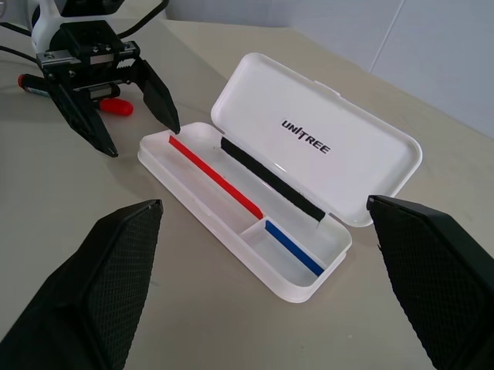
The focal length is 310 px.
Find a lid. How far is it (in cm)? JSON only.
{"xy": [340, 156], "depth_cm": 24.7}
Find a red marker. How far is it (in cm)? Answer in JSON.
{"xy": [32, 84], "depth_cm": 31.4}
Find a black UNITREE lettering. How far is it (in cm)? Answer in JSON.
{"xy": [319, 146], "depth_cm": 25.7}
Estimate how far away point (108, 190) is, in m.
0.252
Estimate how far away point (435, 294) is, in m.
0.067
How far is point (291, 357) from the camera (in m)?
0.177
